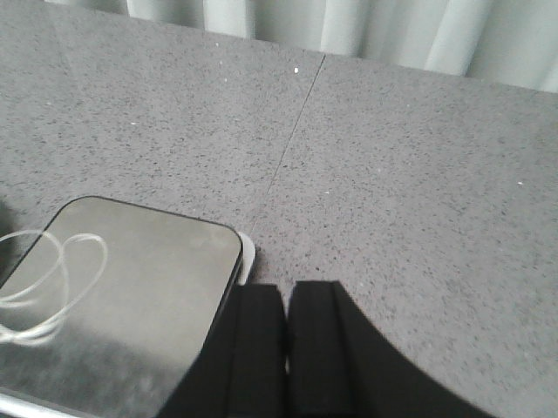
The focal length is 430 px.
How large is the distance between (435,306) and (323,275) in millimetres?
83

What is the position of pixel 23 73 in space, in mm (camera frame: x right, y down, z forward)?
(-269, -134, 463)

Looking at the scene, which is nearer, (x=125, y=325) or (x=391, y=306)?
(x=125, y=325)

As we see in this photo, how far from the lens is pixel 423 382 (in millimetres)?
70

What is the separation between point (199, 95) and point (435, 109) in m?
0.255

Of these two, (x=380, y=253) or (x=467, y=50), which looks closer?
(x=380, y=253)

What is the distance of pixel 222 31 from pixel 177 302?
399 millimetres

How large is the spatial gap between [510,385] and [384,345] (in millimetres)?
255

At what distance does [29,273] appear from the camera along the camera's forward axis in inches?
10.77

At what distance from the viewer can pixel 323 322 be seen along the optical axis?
9.2 cm

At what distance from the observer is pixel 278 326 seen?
0.294 feet

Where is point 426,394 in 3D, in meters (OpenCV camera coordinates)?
(0.023, 0.030, 0.067)

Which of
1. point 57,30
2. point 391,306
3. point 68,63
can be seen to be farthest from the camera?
point 57,30

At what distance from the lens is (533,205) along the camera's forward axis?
38.2 centimetres

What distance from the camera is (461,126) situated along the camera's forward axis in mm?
451

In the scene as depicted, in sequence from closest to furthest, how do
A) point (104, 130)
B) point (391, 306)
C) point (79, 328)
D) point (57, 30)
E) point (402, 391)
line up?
point (402, 391) → point (79, 328) → point (391, 306) → point (104, 130) → point (57, 30)

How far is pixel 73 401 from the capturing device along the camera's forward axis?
8.97 inches

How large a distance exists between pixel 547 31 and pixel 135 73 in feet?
1.523

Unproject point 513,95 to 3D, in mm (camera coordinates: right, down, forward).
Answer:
(270, -118, 493)

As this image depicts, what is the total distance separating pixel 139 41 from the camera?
51.4 cm

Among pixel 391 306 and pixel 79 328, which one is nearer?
pixel 79 328

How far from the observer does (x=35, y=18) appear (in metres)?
0.533

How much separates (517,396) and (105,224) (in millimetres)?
294
